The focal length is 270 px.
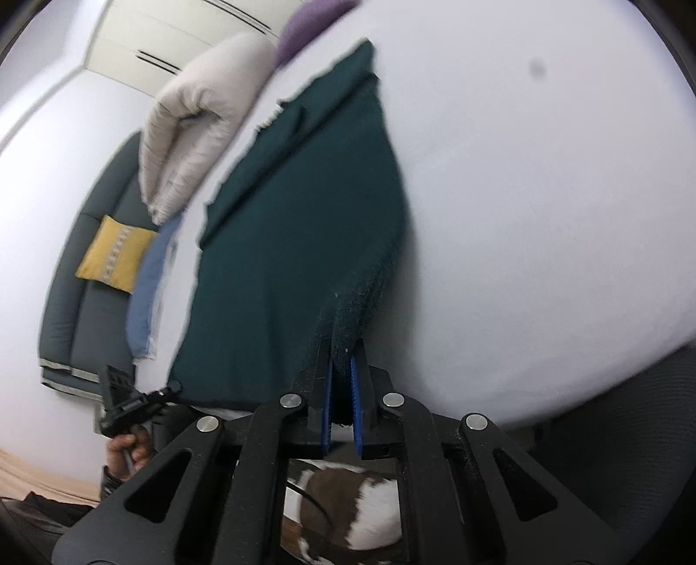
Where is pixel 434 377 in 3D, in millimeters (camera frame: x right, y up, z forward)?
(52, -49, 139)

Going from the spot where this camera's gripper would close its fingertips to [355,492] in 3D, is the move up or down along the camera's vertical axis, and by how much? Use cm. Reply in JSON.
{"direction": "down", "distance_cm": 9.7}

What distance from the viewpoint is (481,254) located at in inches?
5.57

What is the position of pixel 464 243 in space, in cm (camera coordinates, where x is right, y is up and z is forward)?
(7.5, 2.8, 15.1)

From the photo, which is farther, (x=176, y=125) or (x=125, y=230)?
(x=125, y=230)

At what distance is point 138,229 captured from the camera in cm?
125.8

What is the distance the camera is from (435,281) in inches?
6.24

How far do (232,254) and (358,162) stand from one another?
0.776 ft

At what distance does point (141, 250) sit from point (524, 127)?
1696 millimetres

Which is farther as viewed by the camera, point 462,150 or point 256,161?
point 256,161

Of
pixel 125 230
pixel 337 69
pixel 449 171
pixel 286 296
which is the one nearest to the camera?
pixel 449 171

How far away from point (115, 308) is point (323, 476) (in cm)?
165.6

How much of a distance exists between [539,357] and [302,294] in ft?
0.623

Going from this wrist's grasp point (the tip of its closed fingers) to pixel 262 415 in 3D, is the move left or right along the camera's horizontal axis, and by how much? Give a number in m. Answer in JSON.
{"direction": "left", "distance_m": 0.025}

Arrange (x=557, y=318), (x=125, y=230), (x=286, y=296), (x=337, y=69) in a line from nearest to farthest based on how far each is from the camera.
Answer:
(x=557, y=318)
(x=286, y=296)
(x=337, y=69)
(x=125, y=230)

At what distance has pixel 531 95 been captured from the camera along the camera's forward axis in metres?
0.130

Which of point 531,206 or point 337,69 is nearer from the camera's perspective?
point 531,206

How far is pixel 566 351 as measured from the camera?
0.093 m

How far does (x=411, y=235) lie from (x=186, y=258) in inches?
30.50

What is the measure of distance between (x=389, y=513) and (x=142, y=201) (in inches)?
79.04

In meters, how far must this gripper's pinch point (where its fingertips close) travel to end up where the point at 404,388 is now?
0.047

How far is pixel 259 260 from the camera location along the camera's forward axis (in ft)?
1.008

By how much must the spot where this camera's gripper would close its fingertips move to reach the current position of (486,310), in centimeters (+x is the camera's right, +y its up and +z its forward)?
(7.7, 2.5, 0.1)

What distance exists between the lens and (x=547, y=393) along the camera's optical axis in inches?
3.72

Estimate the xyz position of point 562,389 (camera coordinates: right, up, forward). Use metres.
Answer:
(0.104, -0.047, 0.090)

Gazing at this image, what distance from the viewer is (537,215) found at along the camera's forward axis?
0.120 meters

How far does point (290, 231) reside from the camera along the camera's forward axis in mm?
280
